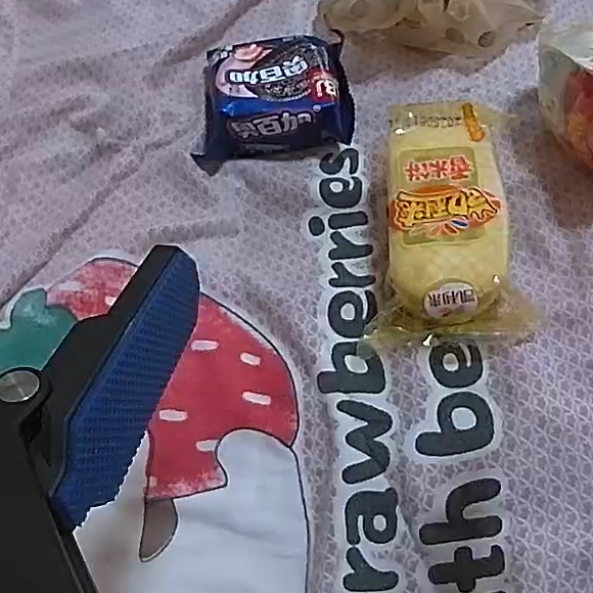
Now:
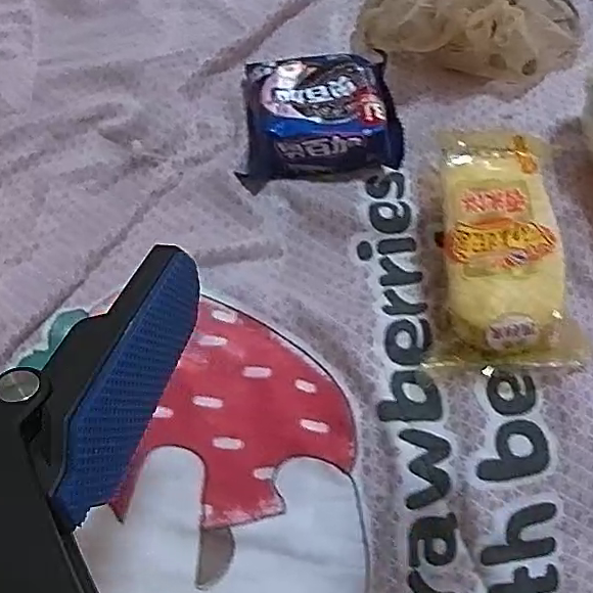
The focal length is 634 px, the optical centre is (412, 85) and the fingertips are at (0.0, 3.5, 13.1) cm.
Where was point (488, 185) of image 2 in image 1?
[433, 154]
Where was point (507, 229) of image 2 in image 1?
[450, 197]
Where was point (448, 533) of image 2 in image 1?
[388, 509]
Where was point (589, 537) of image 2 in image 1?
[538, 517]
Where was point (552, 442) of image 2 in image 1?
[497, 415]
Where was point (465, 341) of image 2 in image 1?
[404, 310]
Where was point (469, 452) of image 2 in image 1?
[410, 425]
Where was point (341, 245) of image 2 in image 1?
[295, 222]
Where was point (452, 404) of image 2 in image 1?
[395, 376]
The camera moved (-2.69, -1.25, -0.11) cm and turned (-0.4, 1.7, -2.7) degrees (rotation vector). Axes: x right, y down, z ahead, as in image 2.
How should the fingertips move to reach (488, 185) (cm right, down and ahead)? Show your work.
In image 1: (433, 154)
Lens distortion: small
With the camera's turn undone = (433, 154) rotated by (0.4, -1.7, 2.7) degrees = (411, 150)
Parallax in x = 411 - 488 = -77 px
Pixels from centre = 411 - 412 = -1 px
Depth = (focal length * move right - pixels from centre * move ahead) / parallax = (634 * (-2.69) - (-1) * (-0.11)) / (-77) = (-1705.46 - 0.11) / (-77) = -1705.57 / (-77) = 22.2 cm
Right of the camera = (x - centre x) * depth / focal length = (488 - 412) * 22.2 / 634 = 2.7 cm
Down from the camera = (y - centre y) * depth / focal length = (185 - 85) * 22.2 / 634 = 3.5 cm
Offset = (right, down, depth) - fingertips = (2.7, 3.5, 22.2) - (0.0, 3.5, 13.1) = (2.7, 0.0, 9.1) cm
Between the fingers? no
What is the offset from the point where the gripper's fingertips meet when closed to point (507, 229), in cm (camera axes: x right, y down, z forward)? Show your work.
In image 1: (450, 197)
Lens distortion: small
With the camera's turn undone = (450, 197) rotated by (0.4, -1.7, 2.7) degrees = (426, 194)
Parallax in x = 426 - 507 = -81 px
Pixels from centre = 426 - 412 = 14 px
Depth = (focal length * move right - pixels from centre * move ahead) / parallax = (634 * (-2.69) - 14 * (-0.11)) / (-81) = (-1705.46 - (-1.54)) / (-81) = -1703.92 / (-81) = 21.0 cm
Right of the camera ≈ 3.3 cm
Down from the camera ≈ 4.9 cm
Offset = (right, down, depth) - fingertips = (3.3, 4.9, 21.0) - (0.0, 3.5, 13.1) = (3.3, 1.4, 7.9) cm
Between the fingers? no
